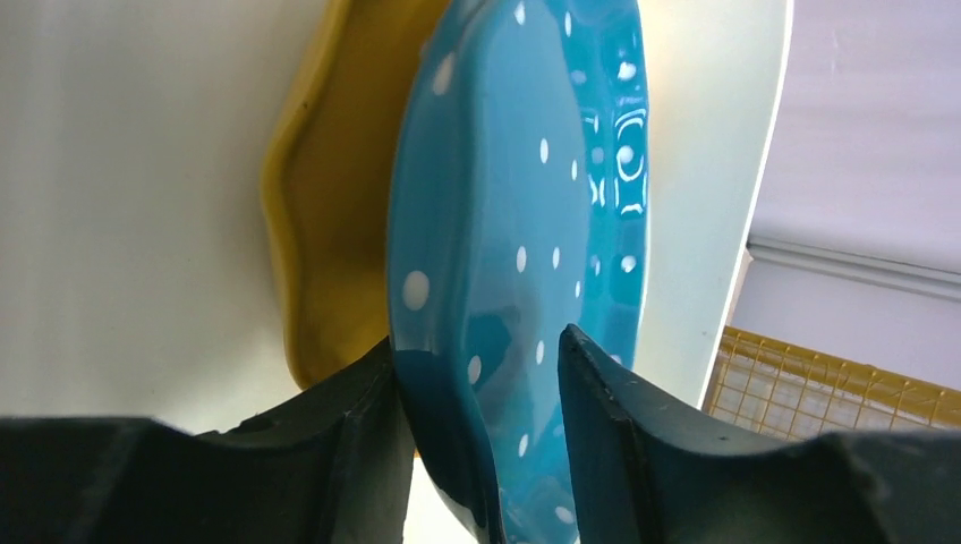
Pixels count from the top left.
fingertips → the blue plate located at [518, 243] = 3.2 centimeters
